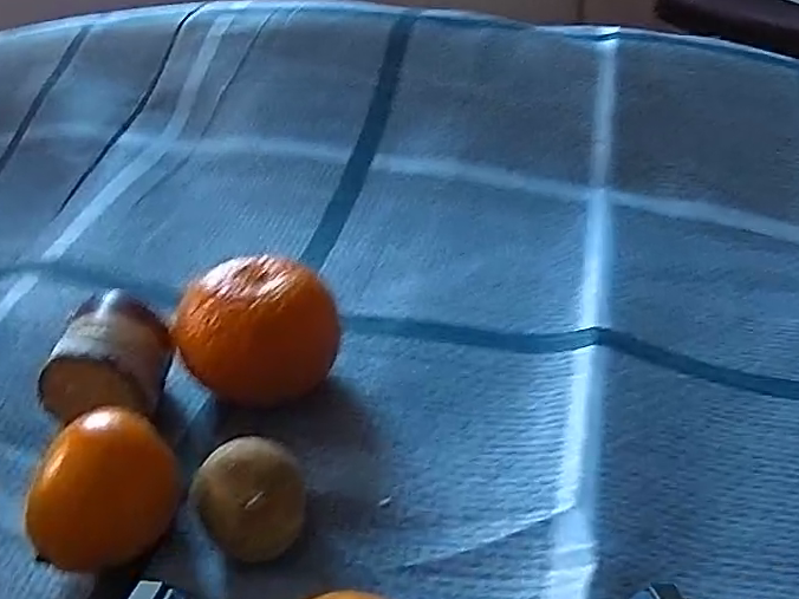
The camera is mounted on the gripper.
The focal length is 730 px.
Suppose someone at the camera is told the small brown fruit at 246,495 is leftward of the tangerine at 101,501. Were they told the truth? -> no
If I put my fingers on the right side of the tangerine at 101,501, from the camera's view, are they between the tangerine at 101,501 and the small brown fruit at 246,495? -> yes
